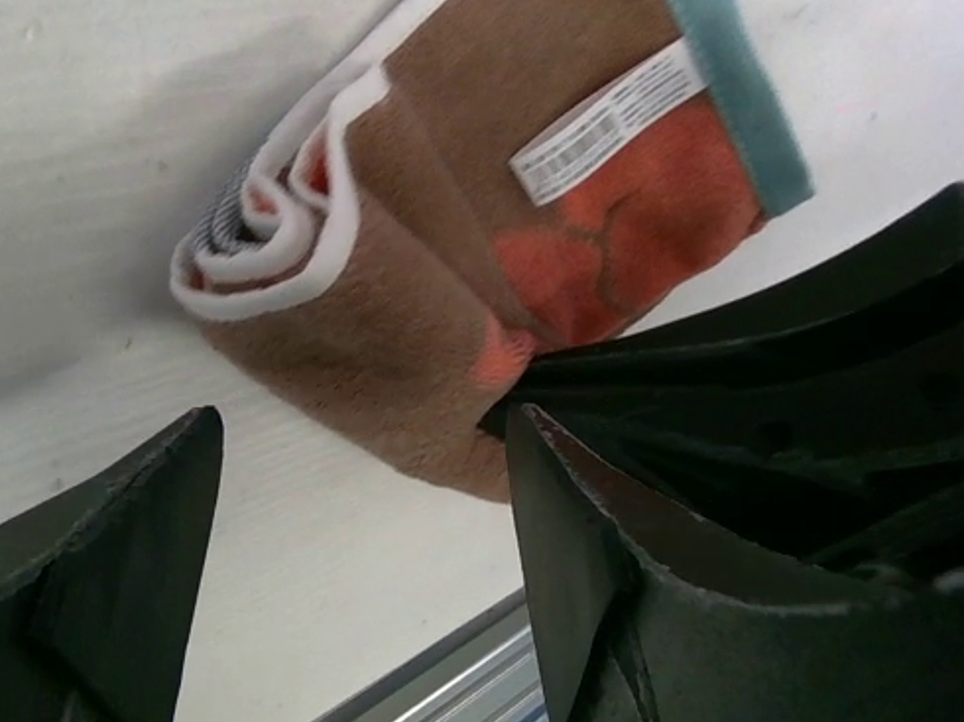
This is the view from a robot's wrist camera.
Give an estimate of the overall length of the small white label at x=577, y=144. 55mm
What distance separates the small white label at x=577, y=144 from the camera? 203mm
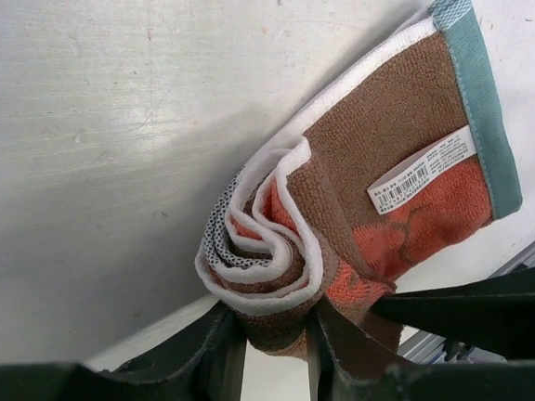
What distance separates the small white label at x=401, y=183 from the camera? 165mm
